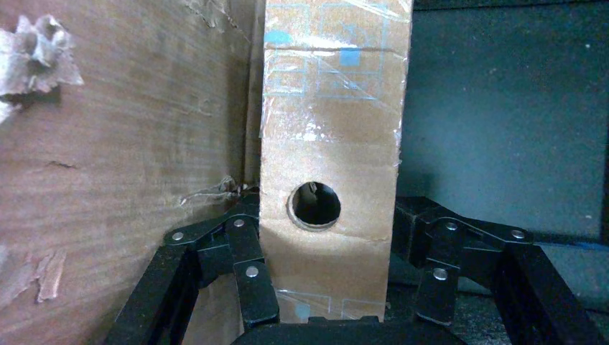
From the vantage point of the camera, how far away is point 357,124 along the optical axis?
4.46 inches

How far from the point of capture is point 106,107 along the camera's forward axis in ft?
0.30

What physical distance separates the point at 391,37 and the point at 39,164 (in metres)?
0.11

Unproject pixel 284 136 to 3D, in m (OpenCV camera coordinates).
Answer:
(-0.008, -0.015, 0.118)

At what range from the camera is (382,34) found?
0.355 feet

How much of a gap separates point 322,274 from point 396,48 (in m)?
0.09

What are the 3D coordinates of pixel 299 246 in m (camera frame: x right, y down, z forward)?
(-0.002, 0.027, 0.122)

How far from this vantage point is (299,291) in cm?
12.3

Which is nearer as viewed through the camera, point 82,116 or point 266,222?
point 82,116

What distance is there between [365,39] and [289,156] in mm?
49

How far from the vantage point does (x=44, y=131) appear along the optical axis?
7.6cm

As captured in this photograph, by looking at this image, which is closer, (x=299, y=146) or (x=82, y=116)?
(x=82, y=116)

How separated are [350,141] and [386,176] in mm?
18

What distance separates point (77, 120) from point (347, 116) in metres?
0.08

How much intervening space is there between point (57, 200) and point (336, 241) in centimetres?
8.8

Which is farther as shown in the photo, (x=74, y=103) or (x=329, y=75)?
(x=329, y=75)

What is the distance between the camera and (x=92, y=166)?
8.8 cm

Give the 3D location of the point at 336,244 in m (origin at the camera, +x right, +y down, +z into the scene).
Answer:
(0.012, 0.026, 0.120)

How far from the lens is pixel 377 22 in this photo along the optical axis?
10.8 centimetres

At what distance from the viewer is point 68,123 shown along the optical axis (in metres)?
0.08

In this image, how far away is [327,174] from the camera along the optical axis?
0.384ft
